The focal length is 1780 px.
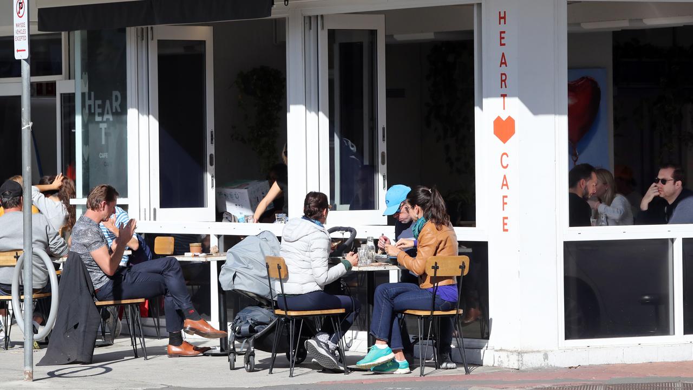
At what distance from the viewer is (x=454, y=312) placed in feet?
42.6

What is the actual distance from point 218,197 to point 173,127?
3.66 feet

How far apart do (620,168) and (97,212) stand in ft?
15.0

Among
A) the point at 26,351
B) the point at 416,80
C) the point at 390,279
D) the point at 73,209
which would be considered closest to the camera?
the point at 26,351

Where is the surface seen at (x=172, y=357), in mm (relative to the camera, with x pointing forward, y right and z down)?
(14992, -1459, 1368)

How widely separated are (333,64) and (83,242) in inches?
127

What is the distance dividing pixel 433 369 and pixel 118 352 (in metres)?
3.27

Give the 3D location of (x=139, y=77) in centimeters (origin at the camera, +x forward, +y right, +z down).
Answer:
(1739, -202, -115)

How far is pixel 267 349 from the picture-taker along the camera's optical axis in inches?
538

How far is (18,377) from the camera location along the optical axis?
12961 mm

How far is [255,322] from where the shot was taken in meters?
13.6

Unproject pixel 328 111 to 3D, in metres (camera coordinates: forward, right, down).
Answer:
(15.99, -0.16, -0.75)

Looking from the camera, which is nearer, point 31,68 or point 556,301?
point 556,301

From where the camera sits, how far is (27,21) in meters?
11.9

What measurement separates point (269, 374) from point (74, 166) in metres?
6.60

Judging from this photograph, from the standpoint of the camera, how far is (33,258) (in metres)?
15.2

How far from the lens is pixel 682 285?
46.7 ft

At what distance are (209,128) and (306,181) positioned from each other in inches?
89.2

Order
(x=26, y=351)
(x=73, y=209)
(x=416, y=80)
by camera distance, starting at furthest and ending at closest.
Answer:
(x=416, y=80) → (x=73, y=209) → (x=26, y=351)

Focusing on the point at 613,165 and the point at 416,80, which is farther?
the point at 416,80

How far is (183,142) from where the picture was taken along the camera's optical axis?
17.7 metres

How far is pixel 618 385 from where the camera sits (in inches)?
480

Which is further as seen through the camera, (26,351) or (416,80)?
(416,80)
